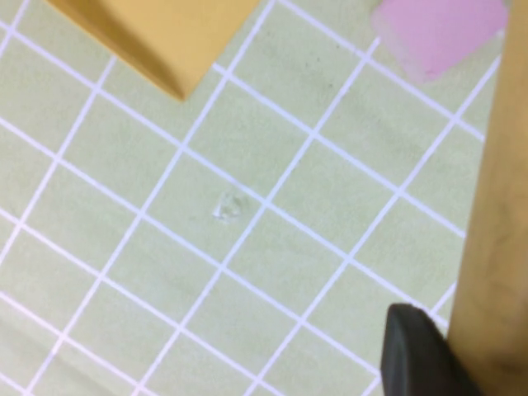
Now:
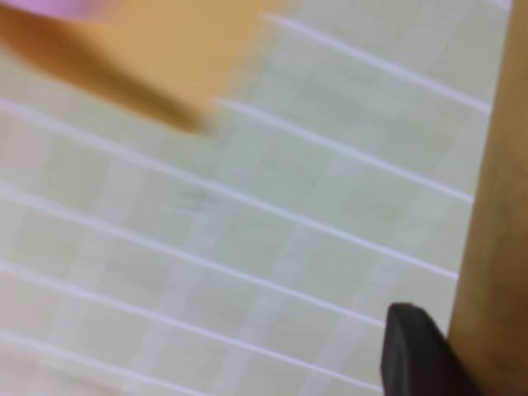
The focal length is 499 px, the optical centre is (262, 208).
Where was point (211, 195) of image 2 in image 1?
[287, 225]
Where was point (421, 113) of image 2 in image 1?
hidden
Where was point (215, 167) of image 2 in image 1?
[299, 197]
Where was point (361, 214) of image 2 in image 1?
[436, 282]
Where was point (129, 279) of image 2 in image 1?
[181, 291]
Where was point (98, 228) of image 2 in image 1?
[168, 230]
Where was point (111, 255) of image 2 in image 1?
[172, 261]
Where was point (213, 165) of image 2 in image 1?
[297, 194]
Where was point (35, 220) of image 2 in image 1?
[110, 208]
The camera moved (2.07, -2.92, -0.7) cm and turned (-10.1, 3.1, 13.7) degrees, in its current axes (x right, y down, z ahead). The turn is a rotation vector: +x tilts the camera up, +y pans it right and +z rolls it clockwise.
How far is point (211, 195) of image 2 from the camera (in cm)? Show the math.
Same point in image 1: (287, 225)
Lens distortion: small
Without the rotation = (287, 225) rotated by (10.1, -3.1, -13.7) degrees = (253, 134)
Disparity in y = 134 − 195 = -61 px
Pixels from centre = 134 − 208 = -74 px
Depth = (focal length × move down − pixels from centre × move ahead) ÷ disparity = (499 × (-2.92) − (-74) × (-0.7)) ÷ (-61) = (-1457.08 − 51.8) ÷ (-61) = -1508.88 ÷ (-61) = 24.7 cm
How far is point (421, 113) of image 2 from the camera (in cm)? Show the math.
Same point in image 1: hidden, so can't triangulate
Estimated depth ≈ 23.6 cm
